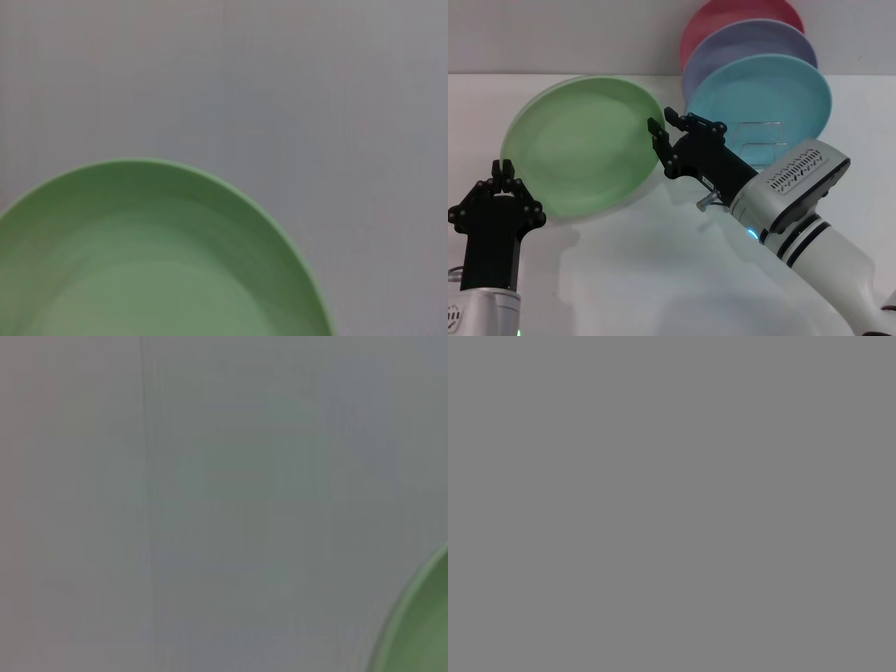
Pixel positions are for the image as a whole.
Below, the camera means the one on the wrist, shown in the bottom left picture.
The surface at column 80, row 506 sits 50.2 centimeters from the camera.
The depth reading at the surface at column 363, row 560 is 49.8 centimeters.
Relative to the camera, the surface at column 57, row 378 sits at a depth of 50.7 centimeters.
